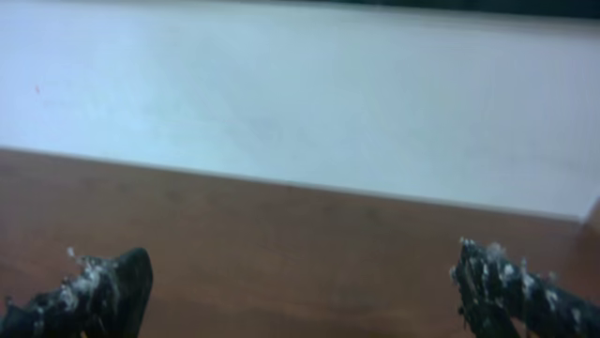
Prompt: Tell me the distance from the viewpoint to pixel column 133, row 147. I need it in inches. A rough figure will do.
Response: Looks like 28 in.

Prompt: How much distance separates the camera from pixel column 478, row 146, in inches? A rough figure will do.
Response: 24 in.

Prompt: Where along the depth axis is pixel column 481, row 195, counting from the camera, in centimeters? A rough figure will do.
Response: Somewhere near 65 cm.

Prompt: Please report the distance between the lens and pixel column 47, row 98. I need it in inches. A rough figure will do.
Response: The depth is 27 in.

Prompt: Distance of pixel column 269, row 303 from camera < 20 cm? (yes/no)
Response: No.

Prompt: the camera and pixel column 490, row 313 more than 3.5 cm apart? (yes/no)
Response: Yes.

